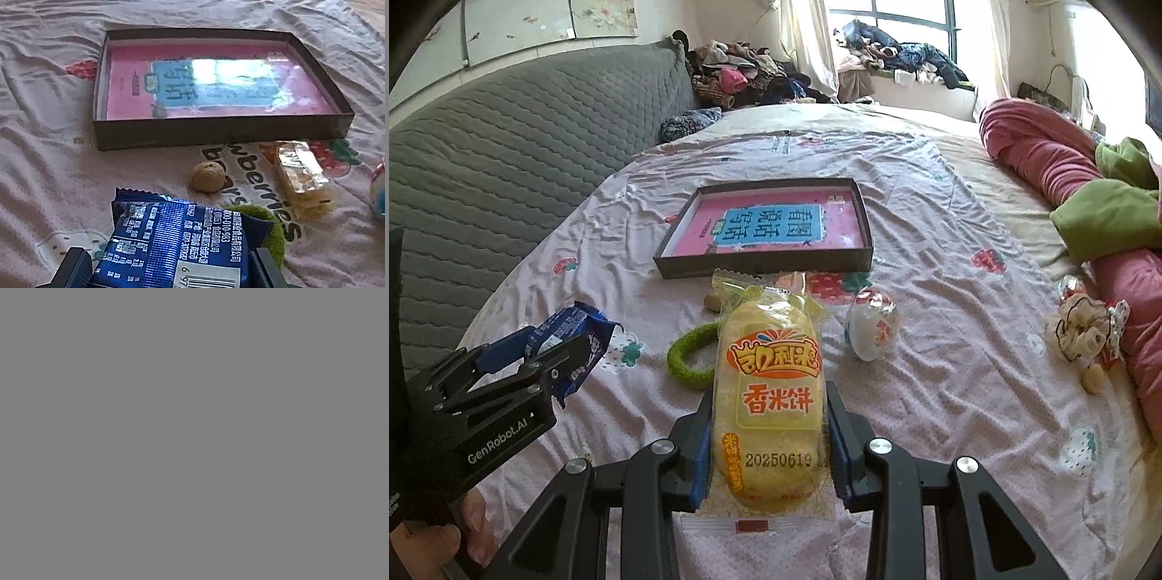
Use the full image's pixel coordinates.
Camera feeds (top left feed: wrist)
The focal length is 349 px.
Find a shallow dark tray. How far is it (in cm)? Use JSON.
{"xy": [223, 132], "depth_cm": 36.6}
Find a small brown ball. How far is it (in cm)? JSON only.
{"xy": [209, 176], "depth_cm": 31.6}
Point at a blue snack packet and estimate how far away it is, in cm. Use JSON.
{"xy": [177, 275], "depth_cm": 10.9}
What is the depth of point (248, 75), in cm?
46.8
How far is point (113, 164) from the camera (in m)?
0.34
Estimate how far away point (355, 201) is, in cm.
30.3
